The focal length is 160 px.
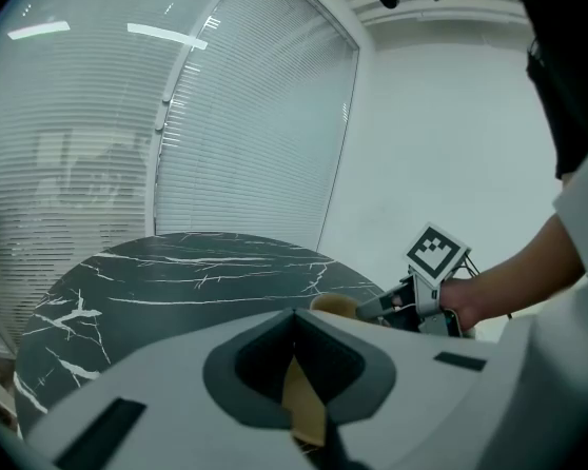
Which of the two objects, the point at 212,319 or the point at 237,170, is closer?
the point at 212,319

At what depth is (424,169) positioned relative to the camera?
803 millimetres

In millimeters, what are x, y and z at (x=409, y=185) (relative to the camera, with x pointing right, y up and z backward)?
(744, 310, -870)

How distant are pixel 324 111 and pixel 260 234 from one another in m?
0.879

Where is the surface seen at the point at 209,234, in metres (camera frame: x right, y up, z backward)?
(-0.332, 0.001, -0.576)

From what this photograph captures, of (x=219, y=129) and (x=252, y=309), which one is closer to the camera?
(x=252, y=309)

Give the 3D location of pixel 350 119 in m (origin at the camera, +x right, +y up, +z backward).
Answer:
(0.441, 0.888, -1.024)

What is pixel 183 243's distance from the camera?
1.449 ft

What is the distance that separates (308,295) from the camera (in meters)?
0.349

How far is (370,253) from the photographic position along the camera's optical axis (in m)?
1.046

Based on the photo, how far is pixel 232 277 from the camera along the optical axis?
0.348m

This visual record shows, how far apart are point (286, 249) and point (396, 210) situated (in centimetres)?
80.1

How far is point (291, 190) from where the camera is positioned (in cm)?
90.3

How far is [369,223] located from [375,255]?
222 millimetres

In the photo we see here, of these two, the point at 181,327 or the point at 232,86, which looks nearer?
the point at 181,327

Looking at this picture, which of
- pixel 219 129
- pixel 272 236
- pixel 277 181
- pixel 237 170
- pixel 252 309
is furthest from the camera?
pixel 272 236

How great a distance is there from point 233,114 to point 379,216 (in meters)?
1.026

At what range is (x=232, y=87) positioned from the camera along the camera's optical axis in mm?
497

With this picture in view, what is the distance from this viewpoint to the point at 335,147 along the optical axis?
102.9cm

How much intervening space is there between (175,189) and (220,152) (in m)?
0.239

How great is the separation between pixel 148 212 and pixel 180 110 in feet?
1.319

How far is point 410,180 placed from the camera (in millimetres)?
862

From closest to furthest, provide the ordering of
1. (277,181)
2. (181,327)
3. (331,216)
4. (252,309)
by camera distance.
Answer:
(181,327)
(252,309)
(277,181)
(331,216)
